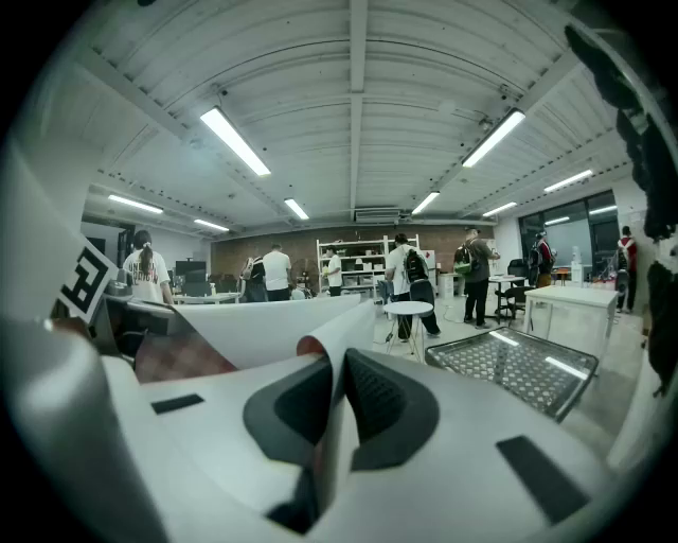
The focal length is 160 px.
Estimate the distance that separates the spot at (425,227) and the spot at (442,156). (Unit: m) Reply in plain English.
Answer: Roughly 2.80m.
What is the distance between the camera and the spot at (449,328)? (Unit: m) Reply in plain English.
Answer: It's 2.31m away.
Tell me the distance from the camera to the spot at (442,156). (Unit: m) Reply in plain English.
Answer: I'd estimate 2.07m.
